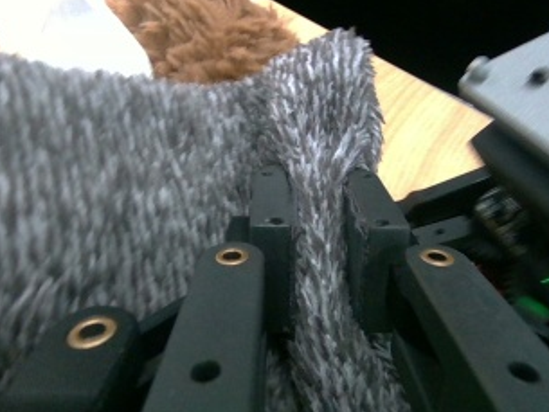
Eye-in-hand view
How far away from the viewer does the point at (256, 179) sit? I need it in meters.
That's 0.104 m.
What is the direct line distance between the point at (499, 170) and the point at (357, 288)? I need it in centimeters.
Roughly 5.4 cm.
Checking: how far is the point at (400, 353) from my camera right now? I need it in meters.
The depth is 0.075 m.
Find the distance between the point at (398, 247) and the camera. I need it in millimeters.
Roughly 83 mm from the viewpoint.
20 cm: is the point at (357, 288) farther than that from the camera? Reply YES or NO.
NO
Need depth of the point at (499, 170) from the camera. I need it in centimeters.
Estimated at 10.4 cm.
